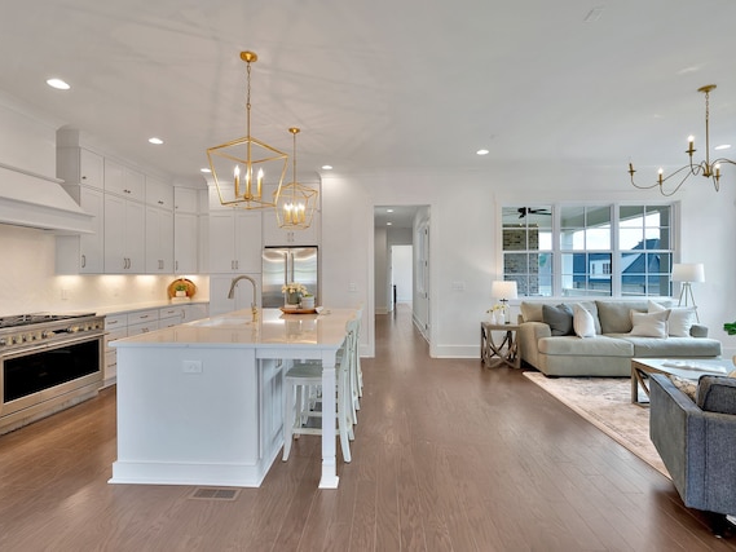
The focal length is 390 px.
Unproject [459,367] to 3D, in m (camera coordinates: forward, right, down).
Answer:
(5.36, 1.27, 1.27)

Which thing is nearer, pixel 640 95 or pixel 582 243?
pixel 640 95

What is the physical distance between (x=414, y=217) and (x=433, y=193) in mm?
4016

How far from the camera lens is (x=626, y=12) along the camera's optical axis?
2373 mm

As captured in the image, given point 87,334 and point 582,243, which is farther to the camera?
point 582,243

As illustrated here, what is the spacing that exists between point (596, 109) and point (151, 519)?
481cm

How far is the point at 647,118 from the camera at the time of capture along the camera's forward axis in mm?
4037

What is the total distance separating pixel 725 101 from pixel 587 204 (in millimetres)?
2425

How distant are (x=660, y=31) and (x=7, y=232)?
5.78 m

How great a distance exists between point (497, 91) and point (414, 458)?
10.2 feet

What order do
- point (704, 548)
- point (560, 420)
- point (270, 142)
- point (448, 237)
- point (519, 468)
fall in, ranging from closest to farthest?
1. point (704, 548)
2. point (519, 468)
3. point (560, 420)
4. point (270, 142)
5. point (448, 237)

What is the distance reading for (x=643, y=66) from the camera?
3020mm

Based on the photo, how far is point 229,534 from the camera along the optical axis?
6.24 ft

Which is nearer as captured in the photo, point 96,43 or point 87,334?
point 96,43

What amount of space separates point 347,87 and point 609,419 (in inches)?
145

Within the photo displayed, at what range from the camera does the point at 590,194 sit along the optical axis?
5.92m

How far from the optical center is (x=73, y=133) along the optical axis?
4214 millimetres

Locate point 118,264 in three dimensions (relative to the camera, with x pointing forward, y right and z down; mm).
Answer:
(4887, -3184, -149)

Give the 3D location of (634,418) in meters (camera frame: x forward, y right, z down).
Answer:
(3.45, 2.37, 1.27)

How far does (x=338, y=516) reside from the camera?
206cm

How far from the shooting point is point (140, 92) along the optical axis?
332 centimetres

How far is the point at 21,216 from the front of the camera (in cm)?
339

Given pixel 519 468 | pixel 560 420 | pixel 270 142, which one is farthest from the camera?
pixel 270 142
